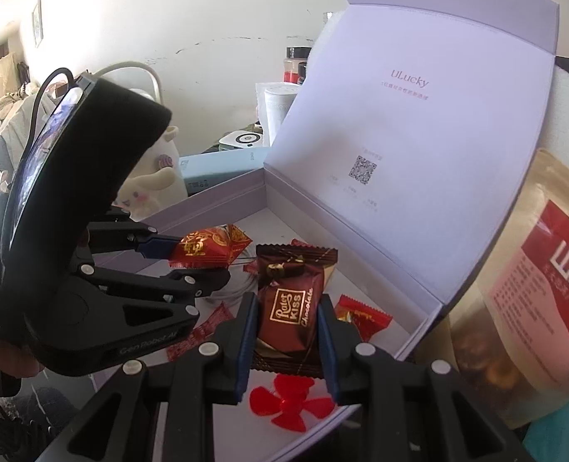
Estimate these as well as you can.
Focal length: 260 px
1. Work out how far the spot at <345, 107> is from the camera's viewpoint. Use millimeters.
201mm
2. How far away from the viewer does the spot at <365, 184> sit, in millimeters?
190mm
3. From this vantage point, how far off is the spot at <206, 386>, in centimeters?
6.3cm
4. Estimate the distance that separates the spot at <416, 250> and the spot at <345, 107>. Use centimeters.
13.4cm
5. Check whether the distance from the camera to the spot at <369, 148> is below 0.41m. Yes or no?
yes
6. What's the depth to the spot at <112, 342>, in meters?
0.070m
